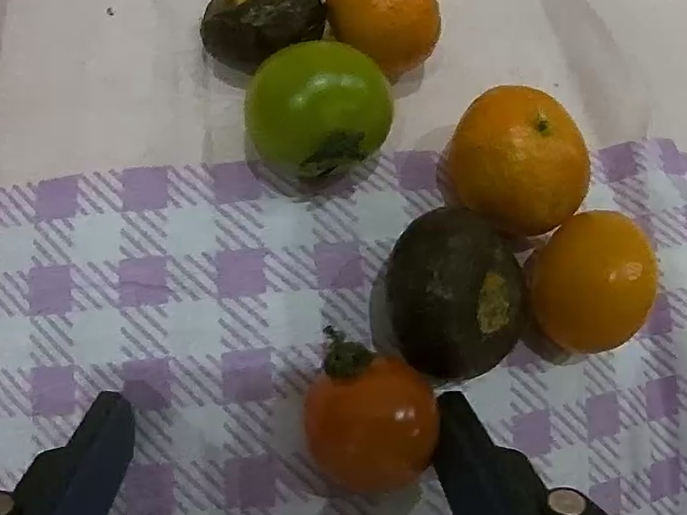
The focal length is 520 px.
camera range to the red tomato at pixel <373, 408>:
9.8 cm
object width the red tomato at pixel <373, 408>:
2.9 cm
